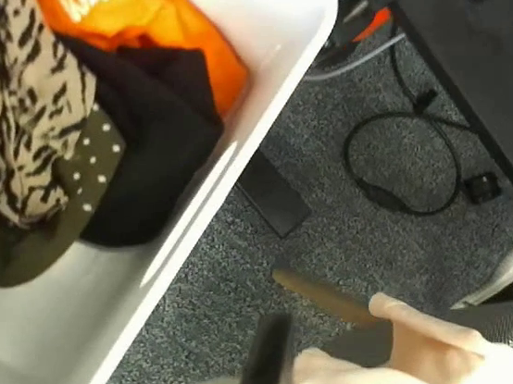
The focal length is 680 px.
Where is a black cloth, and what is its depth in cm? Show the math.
Pixel: (155, 95)
Edge pixels: (137, 49), (158, 235)
Size in the image = √((158 − 137)² + (235 − 49)²) = 187 px
Physical size ≈ 12.2 cm
Distance = focal length × physical size / size in the image = 680 × 12.2 / 187 = 44.4 cm
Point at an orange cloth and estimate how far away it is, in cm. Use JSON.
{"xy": [113, 3], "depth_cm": 43.2}
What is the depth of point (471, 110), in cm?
43.3
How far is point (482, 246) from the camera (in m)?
1.384
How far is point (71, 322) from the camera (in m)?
0.458
